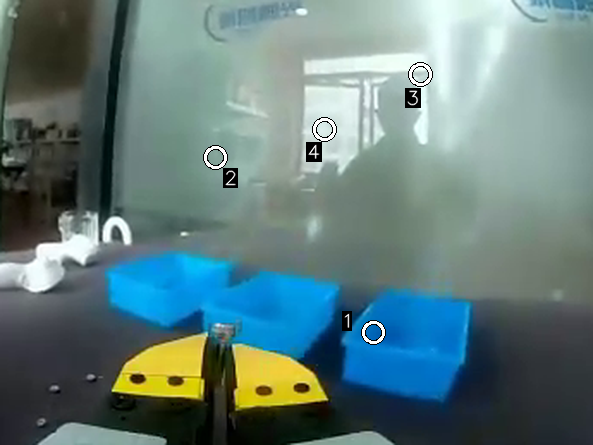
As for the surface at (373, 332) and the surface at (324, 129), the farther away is the surface at (324, 129).
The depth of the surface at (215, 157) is 0.74 m.
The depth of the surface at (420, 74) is 0.56 m.
